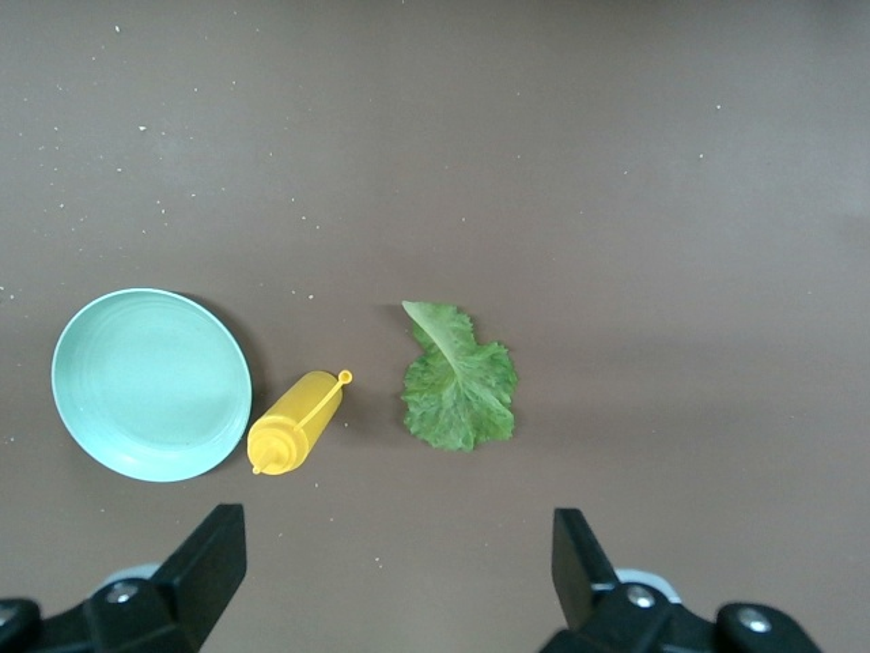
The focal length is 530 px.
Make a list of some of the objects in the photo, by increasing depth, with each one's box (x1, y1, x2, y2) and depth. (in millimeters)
- yellow squeeze bottle: [247, 370, 352, 475], 390 mm
- green lettuce leaf: [402, 302, 517, 452], 524 mm
- turquoise plate: [52, 288, 251, 482], 537 mm

